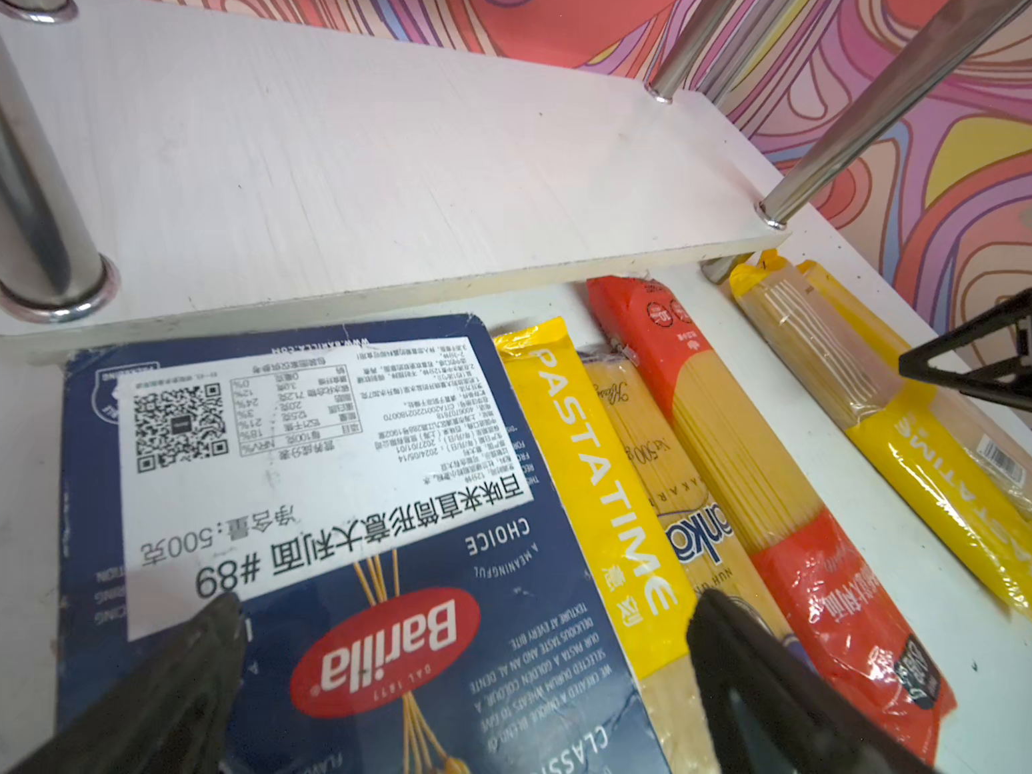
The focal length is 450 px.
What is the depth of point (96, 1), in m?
0.228
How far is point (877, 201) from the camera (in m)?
0.621
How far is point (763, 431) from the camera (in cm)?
29.5
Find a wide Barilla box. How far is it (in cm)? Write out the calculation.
Location: (316, 472)
Edge pixels: (61, 544), (577, 544)
Size in the image = 577 - 61 = 516 px
Real size ≈ 14.5 cm
Distance = focal length * real size / size in the image = 450 * 14.5 / 516 = 12.6 cm
